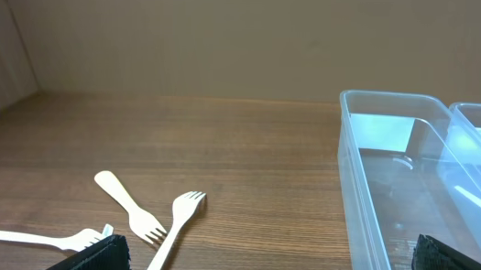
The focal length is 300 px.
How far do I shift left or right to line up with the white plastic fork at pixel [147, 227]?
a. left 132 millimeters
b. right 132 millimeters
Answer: a. left 132 millimeters
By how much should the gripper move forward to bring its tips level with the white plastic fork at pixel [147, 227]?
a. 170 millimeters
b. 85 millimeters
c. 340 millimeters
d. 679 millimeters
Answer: a. 170 millimeters
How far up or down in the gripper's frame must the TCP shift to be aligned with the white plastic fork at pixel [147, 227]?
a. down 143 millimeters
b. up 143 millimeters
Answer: a. down 143 millimeters
